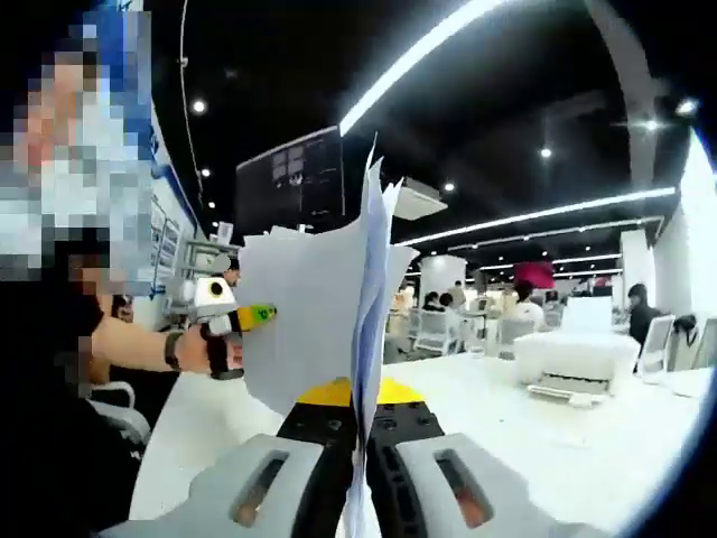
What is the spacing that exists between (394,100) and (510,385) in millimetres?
2419

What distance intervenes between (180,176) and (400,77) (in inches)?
135.53

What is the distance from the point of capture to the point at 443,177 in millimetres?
3010

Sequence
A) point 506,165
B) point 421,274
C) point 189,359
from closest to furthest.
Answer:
1. point 189,359
2. point 506,165
3. point 421,274

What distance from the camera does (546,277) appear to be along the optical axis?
2324mm

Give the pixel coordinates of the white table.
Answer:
(527, 450)

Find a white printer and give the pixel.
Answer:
(574, 362)

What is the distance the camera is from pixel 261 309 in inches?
9.69

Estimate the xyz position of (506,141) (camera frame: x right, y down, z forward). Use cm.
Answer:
(171.9, -152.4, 204.0)

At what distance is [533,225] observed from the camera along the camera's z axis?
3.817 meters

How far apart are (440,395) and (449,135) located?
2644 millimetres

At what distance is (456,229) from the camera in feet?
14.386

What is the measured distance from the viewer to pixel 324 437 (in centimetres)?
6.3

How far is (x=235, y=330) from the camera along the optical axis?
255 mm

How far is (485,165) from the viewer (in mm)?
2560

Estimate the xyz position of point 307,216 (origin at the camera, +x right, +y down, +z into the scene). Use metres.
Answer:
(-0.186, -0.201, 0.823)

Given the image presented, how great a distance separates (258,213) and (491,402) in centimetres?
106.1

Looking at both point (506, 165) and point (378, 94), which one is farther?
point (506, 165)

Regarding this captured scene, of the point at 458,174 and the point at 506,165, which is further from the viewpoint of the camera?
the point at 458,174
